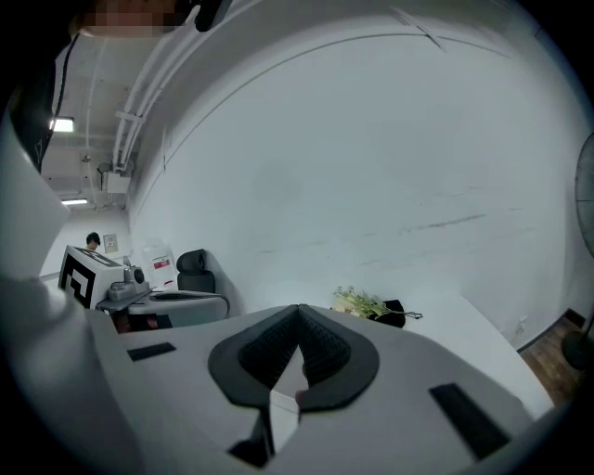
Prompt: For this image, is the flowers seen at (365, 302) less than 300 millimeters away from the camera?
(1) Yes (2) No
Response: (2) No

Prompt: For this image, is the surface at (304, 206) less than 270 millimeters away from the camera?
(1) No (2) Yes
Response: (1) No

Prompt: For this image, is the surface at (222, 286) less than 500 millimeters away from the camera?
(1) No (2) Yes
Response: (1) No

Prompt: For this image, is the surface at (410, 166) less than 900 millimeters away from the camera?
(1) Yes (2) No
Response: (1) Yes

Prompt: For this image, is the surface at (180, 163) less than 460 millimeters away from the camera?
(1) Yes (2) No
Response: (2) No

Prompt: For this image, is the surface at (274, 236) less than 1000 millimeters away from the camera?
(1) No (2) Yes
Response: (2) Yes

